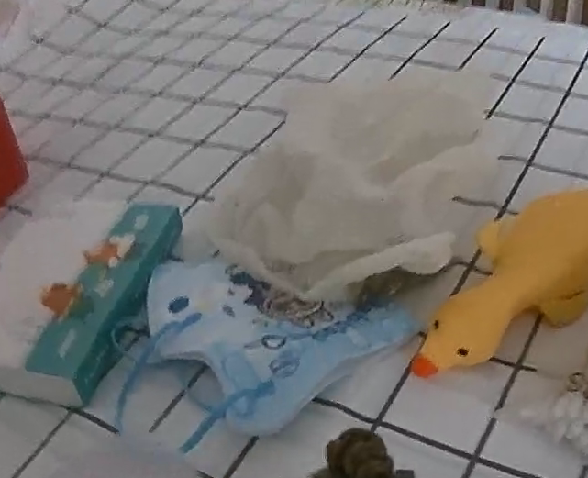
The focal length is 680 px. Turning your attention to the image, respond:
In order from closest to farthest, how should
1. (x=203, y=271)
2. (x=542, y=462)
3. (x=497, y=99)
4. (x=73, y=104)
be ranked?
1. (x=542, y=462)
2. (x=203, y=271)
3. (x=497, y=99)
4. (x=73, y=104)

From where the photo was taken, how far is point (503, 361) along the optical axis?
0.255 m

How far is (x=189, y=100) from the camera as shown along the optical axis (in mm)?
470

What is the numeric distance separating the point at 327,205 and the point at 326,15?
332mm

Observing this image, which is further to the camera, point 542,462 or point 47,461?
point 47,461

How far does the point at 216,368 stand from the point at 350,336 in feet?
0.174

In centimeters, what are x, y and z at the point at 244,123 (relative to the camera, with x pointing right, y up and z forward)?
(-3.2, 7.4, 43.1)

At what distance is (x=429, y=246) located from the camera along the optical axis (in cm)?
25.8

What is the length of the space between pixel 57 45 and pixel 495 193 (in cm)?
43.8

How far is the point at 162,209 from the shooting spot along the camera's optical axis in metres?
0.335

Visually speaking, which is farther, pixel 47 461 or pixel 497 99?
pixel 497 99

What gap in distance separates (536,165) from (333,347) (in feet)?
0.577

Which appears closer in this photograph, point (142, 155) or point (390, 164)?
point (390, 164)

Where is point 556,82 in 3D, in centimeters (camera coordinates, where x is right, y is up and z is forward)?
(17.3, 10.9, 42.9)

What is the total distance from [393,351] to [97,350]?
0.119 meters

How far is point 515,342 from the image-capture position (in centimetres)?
26.2

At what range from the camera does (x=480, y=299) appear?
25.4 centimetres

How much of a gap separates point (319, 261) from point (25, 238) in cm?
15.8

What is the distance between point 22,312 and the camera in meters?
0.282

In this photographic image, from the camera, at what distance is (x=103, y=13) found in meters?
0.619

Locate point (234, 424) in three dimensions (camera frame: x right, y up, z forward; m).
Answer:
(-0.022, -0.065, 0.237)

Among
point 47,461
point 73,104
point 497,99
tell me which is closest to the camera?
point 47,461

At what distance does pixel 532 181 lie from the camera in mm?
346
